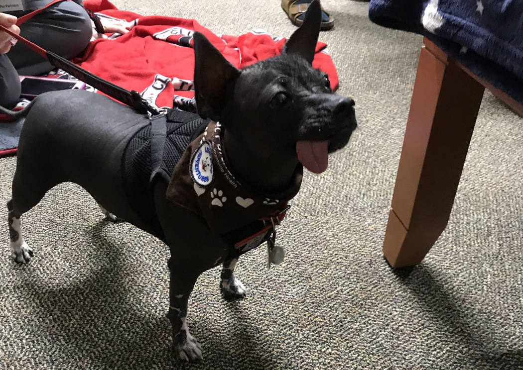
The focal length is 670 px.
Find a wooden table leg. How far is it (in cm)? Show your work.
Position in the image: (430, 156)
Edges: (407, 264), (451, 59)
Span in the image = √((451 - 407)² + (264 - 59)²) = 210 px
Actual span ≈ 32.2 cm
Distance from the camera = focal length · actual span / span in the image = 670 · 32.2 / 210 = 102.7 cm
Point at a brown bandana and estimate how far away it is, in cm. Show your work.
Position in the image: (221, 187)
Edges: (176, 164), (278, 213)
Span in the image = √((278 - 176)² + (213 - 164)²) = 113 px
Actual span ≈ 14.1 cm
Distance from the camera = focal length · actual span / span in the image = 670 · 14.1 / 113 = 83.6 cm
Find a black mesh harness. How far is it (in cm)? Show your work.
Position in the image: (156, 155)
Edges: (129, 202), (182, 110)
Span in the image = √((182 - 129)² + (202 - 110)²) = 106 px
Actual span ≈ 14.3 cm
Distance from the camera = focal length · actual span / span in the image = 670 · 14.3 / 106 = 90.4 cm
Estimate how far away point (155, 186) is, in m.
0.890
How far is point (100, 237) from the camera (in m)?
1.228
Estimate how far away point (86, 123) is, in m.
0.944
